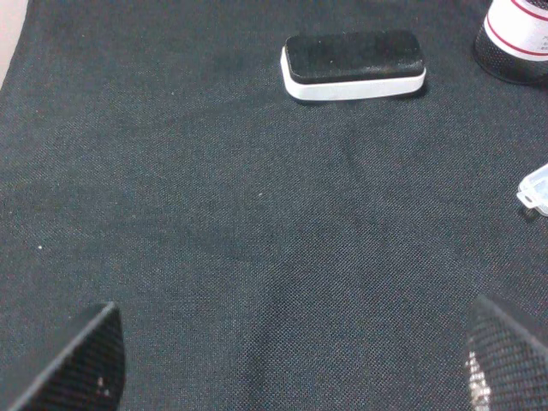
[request] Estimate the camera's range to point (175, 175). Use millimeters. No need to be exact.
[reply] ~420 millimetres
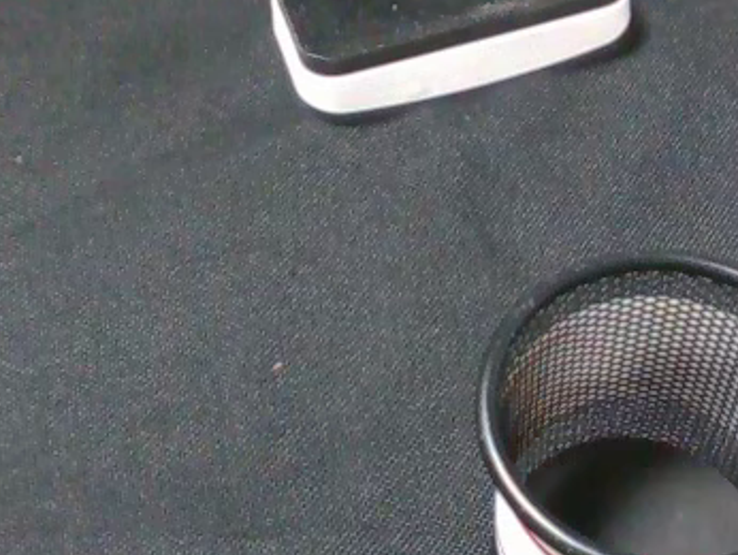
[request] Estimate the camera's range to point (54, 387). Use millimeters. No need to be exact.
[reply] ~418 millimetres
